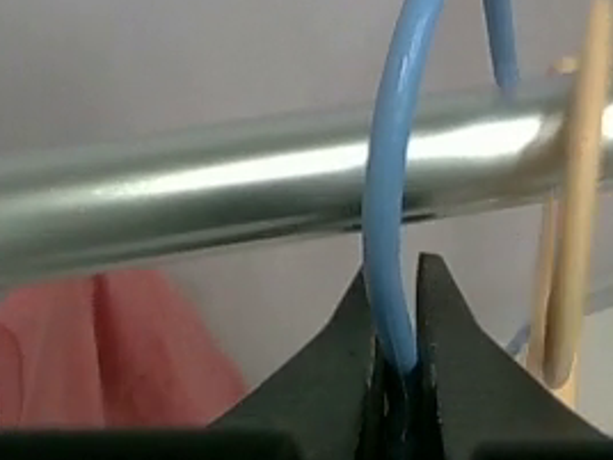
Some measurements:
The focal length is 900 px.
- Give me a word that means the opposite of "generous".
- A word that means the opposite of "generous" is "stingy".
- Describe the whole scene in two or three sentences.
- A shiny silver bar runs across the view in front of a plain greyish background, with a blue curved piece and tan, wood-like pieces near it. Pinkish-red material, which looks like cloth, is at the lower left. Dark gripper fingers reach up from the bottom around the lower end of the blue piece.
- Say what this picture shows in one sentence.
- A dark two-fingered gripper is at a thin blue curved piece that passes in front of a shiny metal bar.
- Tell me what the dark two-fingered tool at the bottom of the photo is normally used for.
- Gripping and holding objects
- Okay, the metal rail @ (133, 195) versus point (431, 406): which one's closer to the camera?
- point (431, 406)
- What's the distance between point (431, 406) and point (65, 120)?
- 40.5cm
